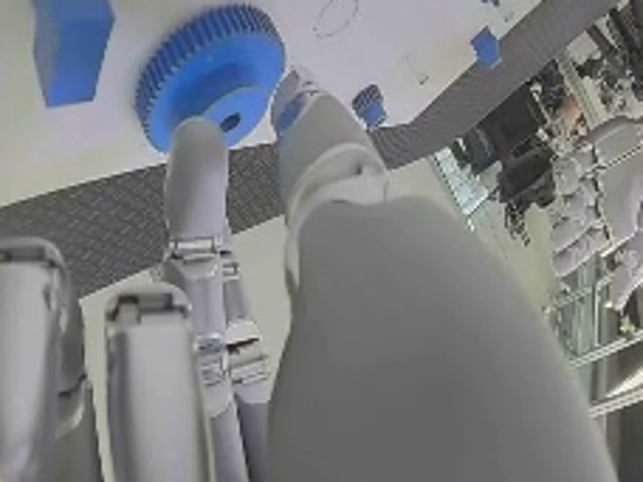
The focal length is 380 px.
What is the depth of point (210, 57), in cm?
11.7
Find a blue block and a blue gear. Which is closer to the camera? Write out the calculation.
Blue block: at (74, 15), depth ~ 5.9 cm
Blue gear: at (224, 66), depth ~ 12.4 cm
Depths: 5.9 < 12.4
Closer to the camera: blue block
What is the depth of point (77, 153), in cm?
13.5
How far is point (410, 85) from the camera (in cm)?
30.4
